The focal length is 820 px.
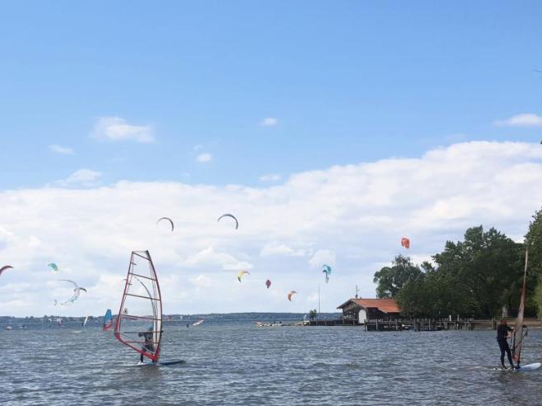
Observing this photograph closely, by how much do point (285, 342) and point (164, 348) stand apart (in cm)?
1118

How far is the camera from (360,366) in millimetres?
37689

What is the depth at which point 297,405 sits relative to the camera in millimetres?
23206

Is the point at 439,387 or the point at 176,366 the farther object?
the point at 176,366

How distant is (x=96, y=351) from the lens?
187 ft

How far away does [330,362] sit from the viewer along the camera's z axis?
41.1 metres

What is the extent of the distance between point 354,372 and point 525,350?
46.3 feet

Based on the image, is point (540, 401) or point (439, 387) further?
point (439, 387)

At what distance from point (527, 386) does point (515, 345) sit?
619 centimetres

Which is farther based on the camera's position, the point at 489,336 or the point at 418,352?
the point at 489,336

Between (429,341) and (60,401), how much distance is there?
43276 millimetres

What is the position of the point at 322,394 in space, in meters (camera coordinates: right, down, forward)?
(1.58, 5.99, 26.05)

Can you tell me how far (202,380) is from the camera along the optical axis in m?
31.6

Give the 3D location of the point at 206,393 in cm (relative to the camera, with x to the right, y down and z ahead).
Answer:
(-212, 624, 2680)

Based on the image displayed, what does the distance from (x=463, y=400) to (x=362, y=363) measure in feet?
54.8

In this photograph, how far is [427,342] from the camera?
2461 inches

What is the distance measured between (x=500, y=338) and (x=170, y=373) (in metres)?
13.1

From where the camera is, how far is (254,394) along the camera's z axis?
26015mm

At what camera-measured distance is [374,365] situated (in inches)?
1497

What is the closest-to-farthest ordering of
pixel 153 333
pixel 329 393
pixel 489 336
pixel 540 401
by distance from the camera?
pixel 540 401 < pixel 329 393 < pixel 153 333 < pixel 489 336

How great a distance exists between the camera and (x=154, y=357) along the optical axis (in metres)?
38.1

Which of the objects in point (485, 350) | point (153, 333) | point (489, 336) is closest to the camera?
point (153, 333)

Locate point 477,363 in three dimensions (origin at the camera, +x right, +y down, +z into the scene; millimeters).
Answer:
(8673, 6854, 36210)
